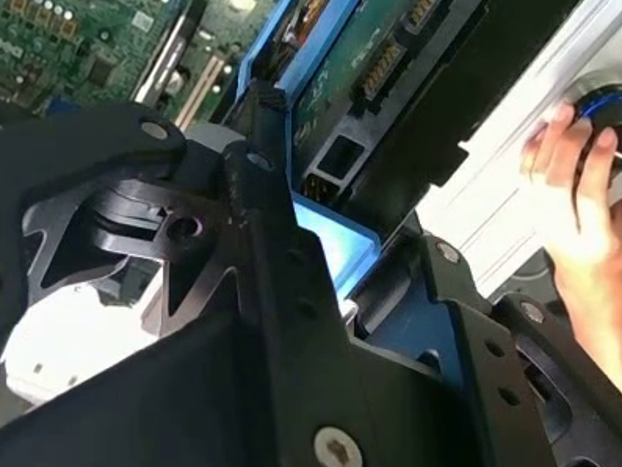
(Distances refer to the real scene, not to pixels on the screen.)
Q: distance between pixel (256, 262) and pixel (425, 7)? -> 2.3 inches.
What depth does the camera see pixel (121, 333) at? -> 25.5 inches.
Is pixel (212, 91) more than 43 inches from where the picture was taken? True or false? -> False.
